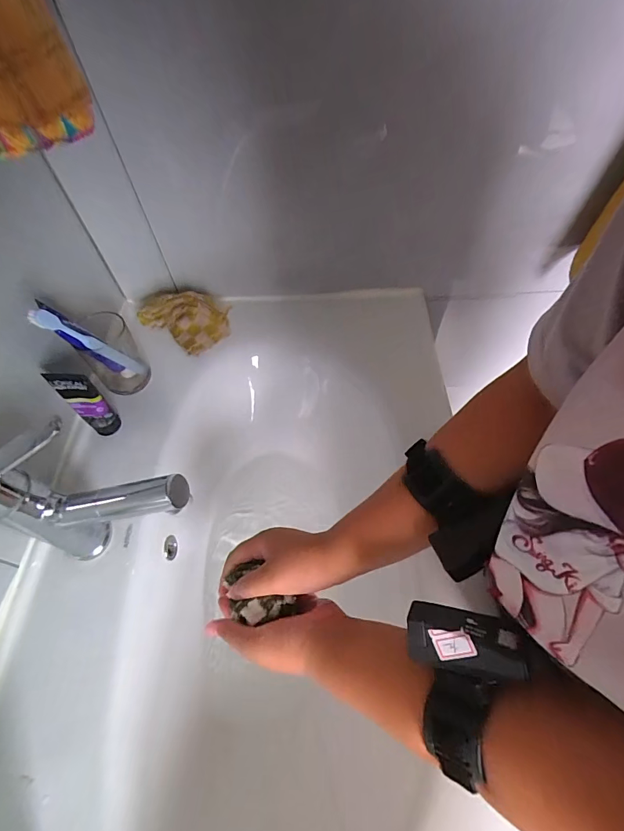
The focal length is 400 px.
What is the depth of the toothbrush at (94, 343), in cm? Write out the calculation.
Opposite edges: (31, 310), (141, 374)
True size parallel to the image plane ≈ 15.9 cm
Apparent size = √((141 − 31)² + (374 − 310)²) = 127 px
Depth = focal length × true size / apparent size = 400 × 15.9 / 127 = 50.1 cm
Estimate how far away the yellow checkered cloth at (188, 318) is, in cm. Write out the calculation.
Opposite edges: (138, 320), (229, 320)
True size parallel to the image plane ≈ 14.1 cm
Apparent size = 229 − 138 = 91 px
Depth = focal length × true size / apparent size = 400 × 14.1 / 91 = 62.0 cm
